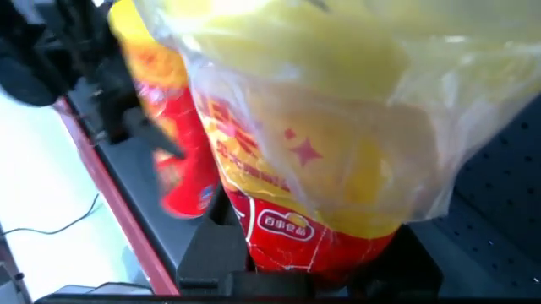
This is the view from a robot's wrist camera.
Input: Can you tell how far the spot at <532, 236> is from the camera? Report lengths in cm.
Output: 31.8 cm.
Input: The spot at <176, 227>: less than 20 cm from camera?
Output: Nope.
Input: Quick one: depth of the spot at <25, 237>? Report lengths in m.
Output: 1.343 m.
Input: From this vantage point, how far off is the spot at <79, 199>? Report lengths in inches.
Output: 56.5 in.
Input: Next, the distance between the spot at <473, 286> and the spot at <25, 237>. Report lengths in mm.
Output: 1776 mm.
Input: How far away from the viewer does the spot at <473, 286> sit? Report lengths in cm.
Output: 34.8 cm.
